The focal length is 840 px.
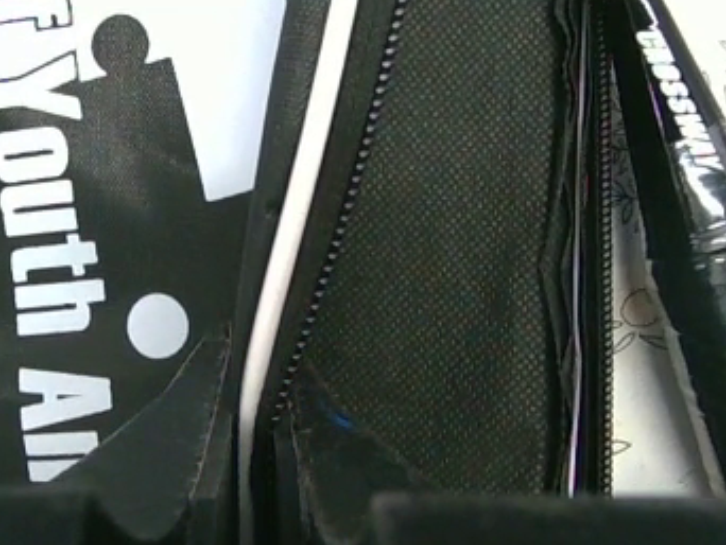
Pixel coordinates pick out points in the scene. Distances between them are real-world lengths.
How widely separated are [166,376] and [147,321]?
0.013 metres

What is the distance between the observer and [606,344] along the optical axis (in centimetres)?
17.6

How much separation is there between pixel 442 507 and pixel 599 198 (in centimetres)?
14.2

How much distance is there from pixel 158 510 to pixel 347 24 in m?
0.081

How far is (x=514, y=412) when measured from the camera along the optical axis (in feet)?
0.564

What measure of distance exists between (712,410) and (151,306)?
112 millimetres

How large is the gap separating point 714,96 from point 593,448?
73mm

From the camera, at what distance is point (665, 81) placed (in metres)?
0.159

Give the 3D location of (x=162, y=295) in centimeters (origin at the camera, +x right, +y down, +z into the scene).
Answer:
(-4.2, 0.5, 17.3)

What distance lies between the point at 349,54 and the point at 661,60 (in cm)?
6.6

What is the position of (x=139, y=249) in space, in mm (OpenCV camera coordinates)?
(-47, -5, 171)

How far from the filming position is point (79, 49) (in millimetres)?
167

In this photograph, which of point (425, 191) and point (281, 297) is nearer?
point (281, 297)

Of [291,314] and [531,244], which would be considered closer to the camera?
[291,314]

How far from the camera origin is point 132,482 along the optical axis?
0.265 ft

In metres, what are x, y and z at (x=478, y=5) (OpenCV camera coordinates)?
(0.022, -0.051, 0.162)

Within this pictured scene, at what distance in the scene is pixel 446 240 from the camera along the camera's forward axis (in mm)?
166

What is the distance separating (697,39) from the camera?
173 millimetres

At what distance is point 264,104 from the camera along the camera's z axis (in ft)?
0.552

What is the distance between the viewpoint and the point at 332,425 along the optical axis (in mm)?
101

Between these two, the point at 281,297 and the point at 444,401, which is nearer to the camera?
the point at 281,297
